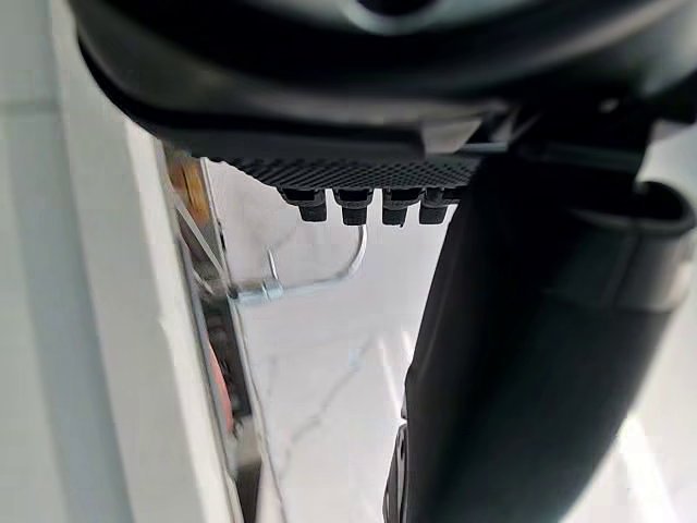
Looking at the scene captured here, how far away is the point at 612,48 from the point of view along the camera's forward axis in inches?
1.61

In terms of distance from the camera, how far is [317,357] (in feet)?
2.64

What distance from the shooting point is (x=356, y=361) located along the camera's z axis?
83.1cm

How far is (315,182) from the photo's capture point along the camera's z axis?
0.09 meters

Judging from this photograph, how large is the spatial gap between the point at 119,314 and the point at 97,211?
0.233ft

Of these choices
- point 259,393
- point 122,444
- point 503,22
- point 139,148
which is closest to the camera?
point 503,22

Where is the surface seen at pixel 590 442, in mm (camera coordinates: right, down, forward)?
(32, 24, 46)

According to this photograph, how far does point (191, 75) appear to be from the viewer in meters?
0.05

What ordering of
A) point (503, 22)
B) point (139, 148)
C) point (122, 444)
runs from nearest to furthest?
point (503, 22), point (122, 444), point (139, 148)

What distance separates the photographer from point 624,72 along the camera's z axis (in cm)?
4.3

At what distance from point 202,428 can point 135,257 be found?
0.13 m

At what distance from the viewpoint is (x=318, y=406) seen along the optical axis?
0.78 meters

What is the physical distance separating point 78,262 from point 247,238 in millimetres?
609

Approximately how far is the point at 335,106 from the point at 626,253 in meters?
0.04

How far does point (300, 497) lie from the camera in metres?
0.73

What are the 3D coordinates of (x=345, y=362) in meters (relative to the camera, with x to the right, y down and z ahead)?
(-0.050, 0.219, 0.823)

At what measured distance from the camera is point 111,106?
0.23m

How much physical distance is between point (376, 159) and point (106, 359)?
0.23 meters

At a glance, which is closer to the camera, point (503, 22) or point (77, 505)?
point (503, 22)

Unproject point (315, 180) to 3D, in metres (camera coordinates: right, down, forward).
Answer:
(-0.013, -0.025, 0.087)

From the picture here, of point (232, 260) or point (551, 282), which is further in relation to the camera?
point (232, 260)

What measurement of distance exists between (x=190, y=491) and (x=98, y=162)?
0.23m
